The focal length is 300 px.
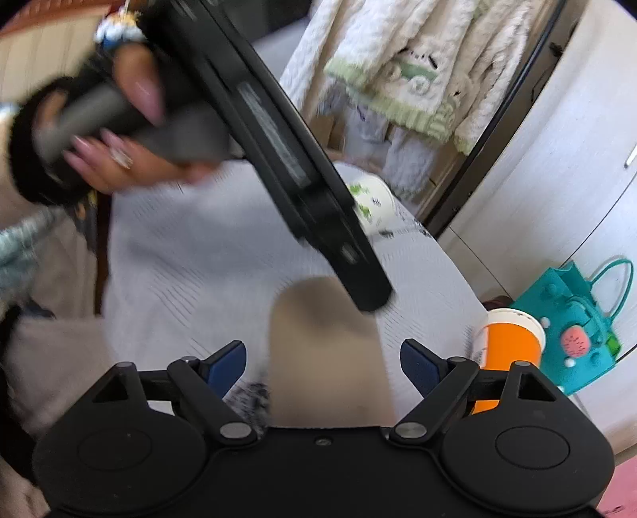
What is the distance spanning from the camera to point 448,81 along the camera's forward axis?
1.718 feet

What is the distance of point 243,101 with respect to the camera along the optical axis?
3.07 inches

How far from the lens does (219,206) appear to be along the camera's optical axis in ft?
0.971

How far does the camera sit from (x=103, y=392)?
6.3 cm

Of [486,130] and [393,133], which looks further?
[393,133]

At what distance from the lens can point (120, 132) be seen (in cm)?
10.6

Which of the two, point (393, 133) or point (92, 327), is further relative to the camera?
point (393, 133)

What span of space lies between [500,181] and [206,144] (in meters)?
0.843

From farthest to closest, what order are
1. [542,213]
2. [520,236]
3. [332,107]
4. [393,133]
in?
[332,107] → [393,133] → [520,236] → [542,213]

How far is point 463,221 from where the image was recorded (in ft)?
2.759

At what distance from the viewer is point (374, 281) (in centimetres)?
12.3

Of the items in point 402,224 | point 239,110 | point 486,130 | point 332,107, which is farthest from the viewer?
point 332,107

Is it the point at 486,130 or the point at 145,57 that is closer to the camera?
the point at 145,57

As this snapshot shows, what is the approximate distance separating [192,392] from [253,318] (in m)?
0.161

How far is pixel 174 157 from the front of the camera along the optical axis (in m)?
0.123

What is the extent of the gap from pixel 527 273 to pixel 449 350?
24.57 inches

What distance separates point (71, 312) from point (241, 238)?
0.173 meters

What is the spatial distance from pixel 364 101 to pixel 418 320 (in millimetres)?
565

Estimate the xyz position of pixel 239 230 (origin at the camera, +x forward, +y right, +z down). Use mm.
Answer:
(285, -81, -48)

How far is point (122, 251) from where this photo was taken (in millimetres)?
216

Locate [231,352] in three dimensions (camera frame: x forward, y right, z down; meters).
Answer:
(0.115, -0.037, 0.031)

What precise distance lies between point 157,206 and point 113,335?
0.483ft

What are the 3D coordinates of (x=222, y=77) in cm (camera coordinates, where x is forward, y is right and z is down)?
(7.6, -3.2, -6.5)
